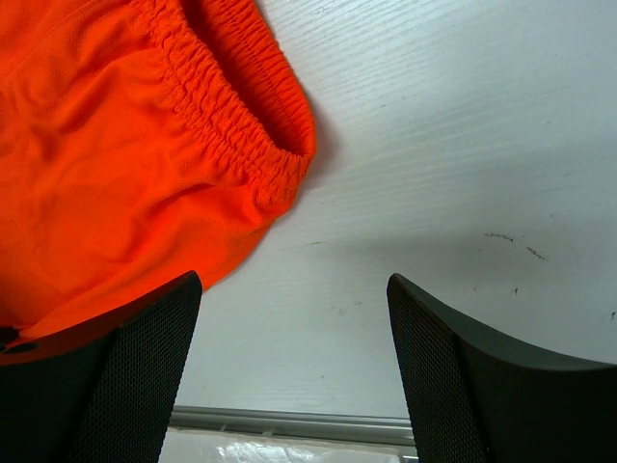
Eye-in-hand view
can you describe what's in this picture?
two dark gripper fingers are over a scuffed white surface, with a bright orange-red garment with an elastic waistband lying at the upper left.
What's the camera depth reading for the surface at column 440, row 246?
9.1 in or so.
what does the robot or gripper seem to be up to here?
it looks like it's handling a piece of clothing on a table, maybe to fold it or pick it up.
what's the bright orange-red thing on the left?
it's a piece of fabric clothing with a gathered elastic waistband, probably shorts.
